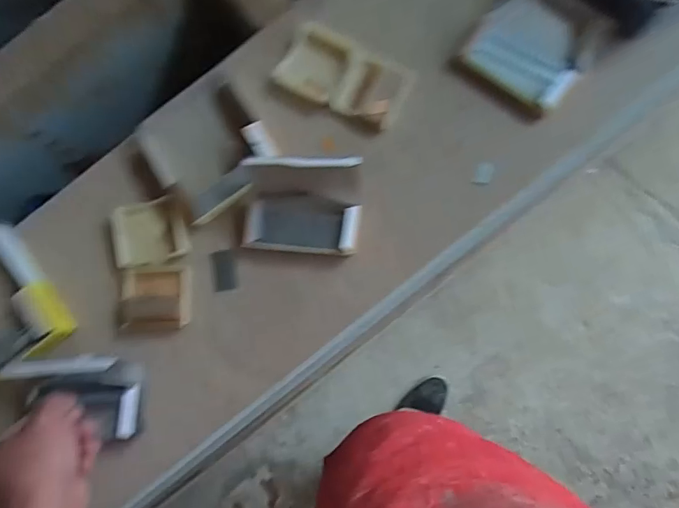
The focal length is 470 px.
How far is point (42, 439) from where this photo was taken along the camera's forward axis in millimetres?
428

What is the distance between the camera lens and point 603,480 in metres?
1.230

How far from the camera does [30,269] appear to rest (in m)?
0.546

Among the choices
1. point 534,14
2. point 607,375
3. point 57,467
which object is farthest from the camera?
point 607,375

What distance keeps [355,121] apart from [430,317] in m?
0.876

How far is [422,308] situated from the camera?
1315 mm

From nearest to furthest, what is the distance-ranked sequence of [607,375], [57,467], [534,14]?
[57,467] → [534,14] → [607,375]

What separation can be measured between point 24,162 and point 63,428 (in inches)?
16.21

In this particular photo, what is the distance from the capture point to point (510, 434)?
1.270 metres

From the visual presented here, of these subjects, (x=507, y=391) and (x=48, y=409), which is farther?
(x=507, y=391)

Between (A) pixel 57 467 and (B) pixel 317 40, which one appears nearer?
(A) pixel 57 467

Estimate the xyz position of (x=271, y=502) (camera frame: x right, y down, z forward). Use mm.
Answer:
(-193, 707, 1335)

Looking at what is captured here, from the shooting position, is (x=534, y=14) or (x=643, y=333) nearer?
(x=534, y=14)

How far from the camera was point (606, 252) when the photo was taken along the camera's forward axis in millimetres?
1347

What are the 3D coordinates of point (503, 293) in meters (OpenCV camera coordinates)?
(0.460, 0.111, 1.318)

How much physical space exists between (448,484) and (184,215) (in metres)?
0.400

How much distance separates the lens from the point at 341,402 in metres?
1.298

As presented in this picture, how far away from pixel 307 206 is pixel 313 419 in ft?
3.148

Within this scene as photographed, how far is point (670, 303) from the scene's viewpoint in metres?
1.307

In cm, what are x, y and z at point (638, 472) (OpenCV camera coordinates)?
(77.9, 56.8, 122.3)

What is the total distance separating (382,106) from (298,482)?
1161 mm

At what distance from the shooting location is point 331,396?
130.8 centimetres

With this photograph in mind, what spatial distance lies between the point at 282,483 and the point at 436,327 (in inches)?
24.66
